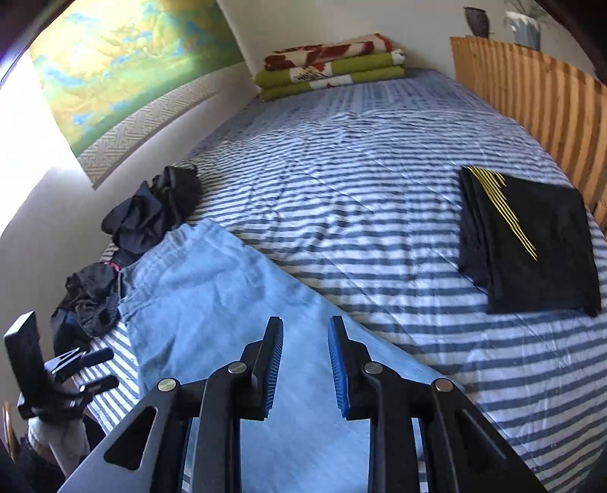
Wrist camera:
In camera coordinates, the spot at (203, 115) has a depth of 102.9cm.
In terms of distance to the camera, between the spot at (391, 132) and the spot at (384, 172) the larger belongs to the spot at (391, 132).
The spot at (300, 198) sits 39.7cm from the camera.
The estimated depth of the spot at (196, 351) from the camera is 25.0cm.
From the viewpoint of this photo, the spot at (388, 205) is 31.8cm away.
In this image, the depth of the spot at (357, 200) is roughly 34.8cm.
